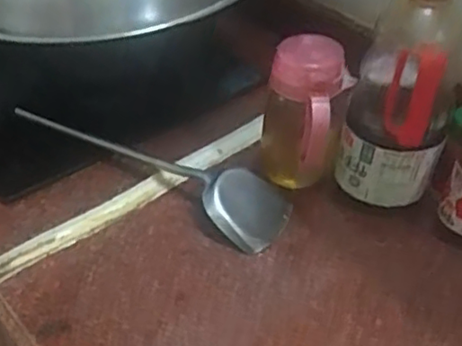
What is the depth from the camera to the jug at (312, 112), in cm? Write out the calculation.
Opposite edges: (322, 35), (284, 188)
Physical span across the view ~ 17.2 cm
Span in pixels = sqrt((322 - 284)**2 + (188 - 35)**2) = 158 px
Focal length ~ 630 px
Distance = focal length * physical span / span in pixels = 630 * 17.2 / 158 = 68.6 cm
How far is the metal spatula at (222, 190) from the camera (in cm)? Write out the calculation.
Opposite edges: (16, 107), (259, 253)
Physical span across the view ~ 33.8 cm
Span in pixels = sqrt((259 - 16)**2 + (253 - 107)**2) = 283 px
Distance = focal length * physical span / span in pixels = 630 * 33.8 / 283 = 75.2 cm
